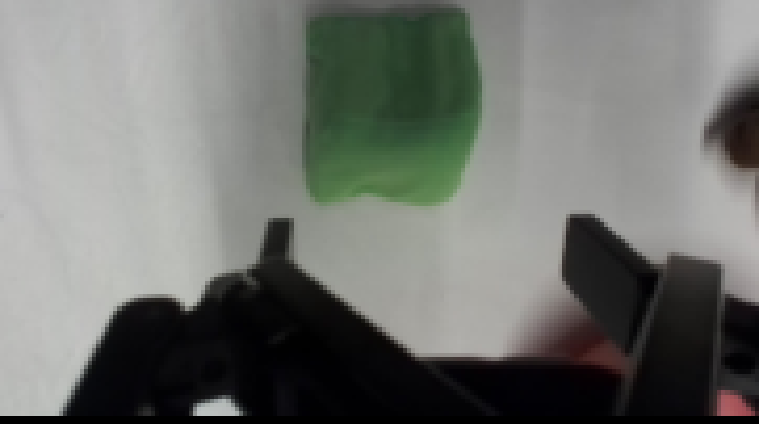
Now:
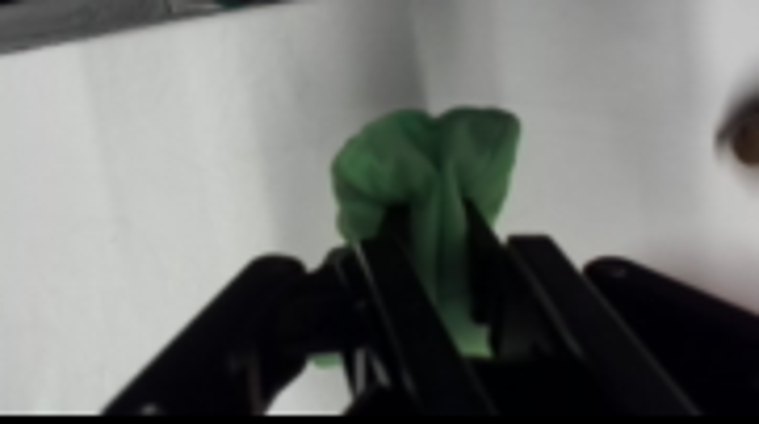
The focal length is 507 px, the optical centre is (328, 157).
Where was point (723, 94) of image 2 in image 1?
[721, 84]
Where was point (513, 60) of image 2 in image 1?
[496, 28]
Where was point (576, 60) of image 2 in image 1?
[567, 33]
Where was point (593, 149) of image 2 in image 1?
[574, 137]
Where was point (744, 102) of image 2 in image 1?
[740, 96]
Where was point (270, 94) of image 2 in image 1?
[201, 47]
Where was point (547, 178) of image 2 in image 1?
[520, 167]
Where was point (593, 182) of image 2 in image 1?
[570, 174]
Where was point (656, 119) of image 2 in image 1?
[646, 108]
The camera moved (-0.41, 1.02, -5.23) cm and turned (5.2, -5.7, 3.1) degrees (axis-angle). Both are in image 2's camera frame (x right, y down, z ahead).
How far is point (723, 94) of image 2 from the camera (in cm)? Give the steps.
In image 1: (721, 84)
Lens distortion: small
Corrected for the turn = (721, 84) rotated by (-5.2, 5.7, -3.1) degrees = (800, 102)
Shift in x = 800 - 723 = 77 px
Pixels from centre = 800 - 328 = 472 px
Depth = (focal length * move right - pixels from centre * move ahead) / shift = (507 * (-0.41) - 472 * (-5.23)) / 77 = (-207.87 - (-2468.56)) / 77 = 2260.69 / 77 = 29.4 cm
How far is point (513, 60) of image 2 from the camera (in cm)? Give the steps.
In image 1: (496, 28)
Lens distortion: small
Corrected for the turn = (496, 28) rotated by (-5.2, 5.7, -3.1) degrees = (544, 62)
Shift in x = 544 - 513 = 31 px
Pixels from centre = 544 - 328 = 216 px
Depth = (focal length * move right - pixels from centre * move ahead) / shift = (507 * (-0.41) - 216 * (-5.23)) / 31 = (-207.87 - (-1129.68)) / 31 = 921.81 / 31 = 29.7 cm
